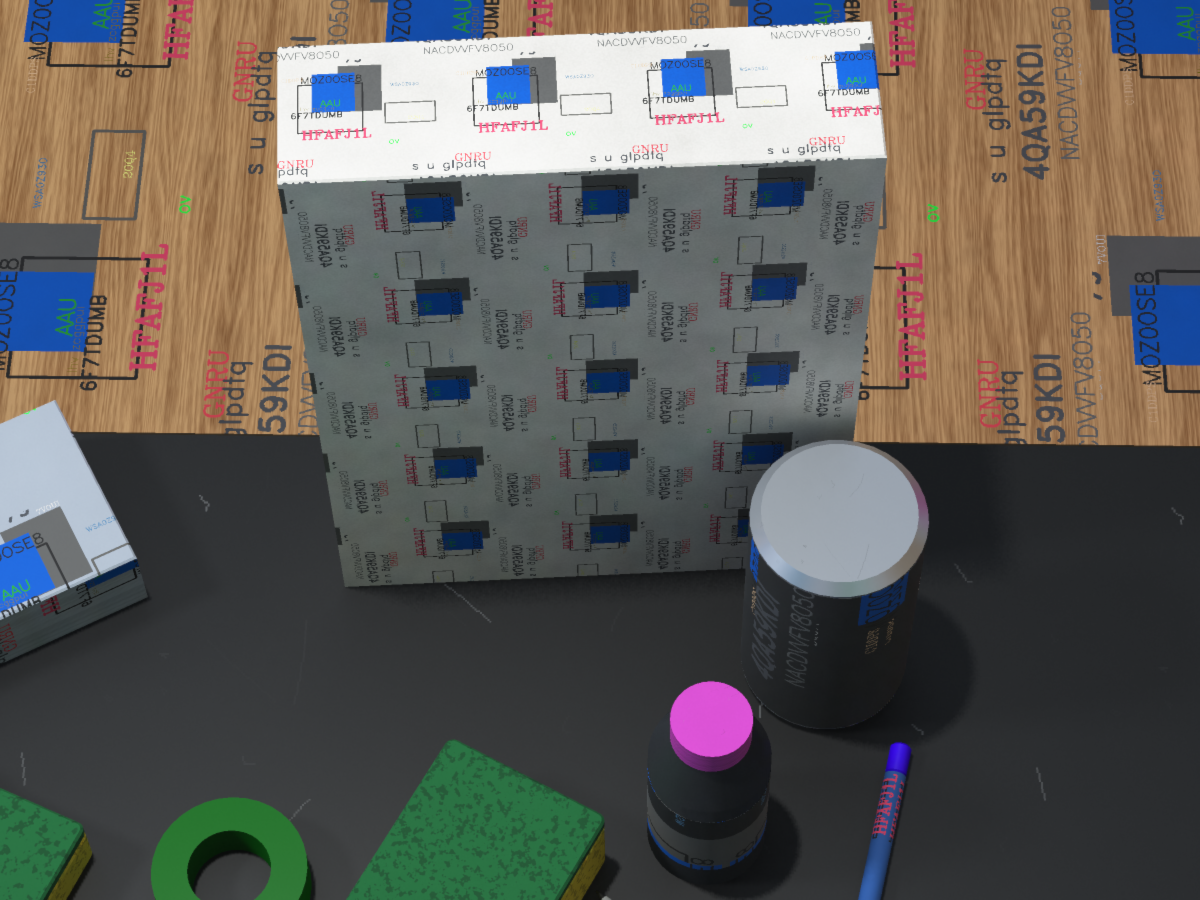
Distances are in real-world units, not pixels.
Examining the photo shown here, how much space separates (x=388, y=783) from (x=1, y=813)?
150 millimetres

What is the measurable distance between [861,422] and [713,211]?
1.22m

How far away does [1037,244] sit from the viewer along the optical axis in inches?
93.50

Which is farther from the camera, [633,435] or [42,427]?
[42,427]

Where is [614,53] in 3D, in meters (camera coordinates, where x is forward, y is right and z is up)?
(1.087, 0.005, 0.133)

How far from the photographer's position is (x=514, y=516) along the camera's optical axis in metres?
1.27

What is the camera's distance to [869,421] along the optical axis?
90.61 inches

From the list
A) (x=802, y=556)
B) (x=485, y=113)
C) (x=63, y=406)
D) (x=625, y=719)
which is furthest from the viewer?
(x=63, y=406)

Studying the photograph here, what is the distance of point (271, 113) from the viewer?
243.9cm

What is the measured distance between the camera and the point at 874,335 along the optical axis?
2.34m

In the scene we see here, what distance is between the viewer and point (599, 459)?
1.23 metres

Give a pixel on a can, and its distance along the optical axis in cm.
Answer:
[831,582], 117.5 cm

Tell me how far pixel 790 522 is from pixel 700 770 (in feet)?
0.32

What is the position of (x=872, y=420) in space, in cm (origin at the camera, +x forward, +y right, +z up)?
(230.2, 19.4, 2.1)

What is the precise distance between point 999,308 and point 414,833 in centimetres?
121.2

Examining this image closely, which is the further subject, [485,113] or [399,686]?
[399,686]

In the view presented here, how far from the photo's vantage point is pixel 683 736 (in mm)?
1167

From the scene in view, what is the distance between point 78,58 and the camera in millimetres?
2467
